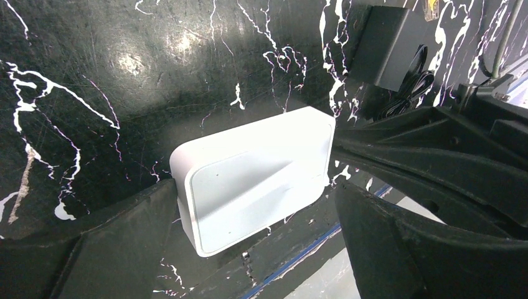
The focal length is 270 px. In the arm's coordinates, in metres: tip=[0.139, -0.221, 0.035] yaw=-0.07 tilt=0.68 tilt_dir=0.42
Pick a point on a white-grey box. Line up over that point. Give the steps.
White-grey box: pixel (252, 177)
Where the gripper would land: (250, 179)
Offset right in the image: about 0.001 m
Offset up in the image: about 0.001 m
Image right, in the arm's axes = (cos(yaw), sin(yaw)) = (cos(-0.07), sin(-0.07)) = (0.998, -0.070)
Image up, in the arm's axes = (-sin(yaw), cos(yaw)) = (0.070, 0.998)
Move = offset right * image right + offset up * image up = 0.001 * (0.998, -0.070) + 0.001 * (0.070, 0.998) = (0.001, 0.001) m
Target = tip + move = (0.139, -0.221) + (0.001, 0.001) = (0.140, -0.220) m
Distance to move = sqrt(0.001^2 + 0.001^2) = 0.001 m
Lined up before moving (within 0.02 m)? 0.001 < 0.02, so yes
